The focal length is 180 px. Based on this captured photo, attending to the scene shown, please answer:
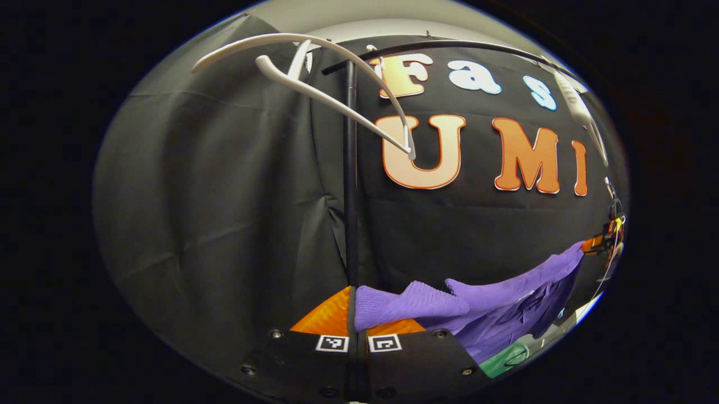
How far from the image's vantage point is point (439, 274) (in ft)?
2.282

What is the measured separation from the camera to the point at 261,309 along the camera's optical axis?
1.200 ft

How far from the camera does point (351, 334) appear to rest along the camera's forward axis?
0.071 meters

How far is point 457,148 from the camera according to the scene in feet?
1.783

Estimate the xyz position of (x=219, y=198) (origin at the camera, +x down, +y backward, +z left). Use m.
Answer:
(-0.015, -0.297, 0.296)

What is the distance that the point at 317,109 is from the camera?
651 mm

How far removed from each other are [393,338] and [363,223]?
2.447 ft

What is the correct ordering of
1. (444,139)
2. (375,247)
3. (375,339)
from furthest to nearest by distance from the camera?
(375,247), (444,139), (375,339)

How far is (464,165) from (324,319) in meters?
0.657

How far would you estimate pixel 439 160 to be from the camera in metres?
0.584

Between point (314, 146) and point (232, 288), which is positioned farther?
point (314, 146)

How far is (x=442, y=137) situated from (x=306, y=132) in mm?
509

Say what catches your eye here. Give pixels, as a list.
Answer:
- bare white hanger [332, 84]
- black rail [449, 45]

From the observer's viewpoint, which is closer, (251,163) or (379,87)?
(251,163)

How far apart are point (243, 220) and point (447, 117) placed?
736 millimetres

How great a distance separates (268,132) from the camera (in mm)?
433

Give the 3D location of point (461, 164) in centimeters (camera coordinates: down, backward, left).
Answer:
(-16.3, -55.4, -36.7)

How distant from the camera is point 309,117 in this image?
64.2 cm
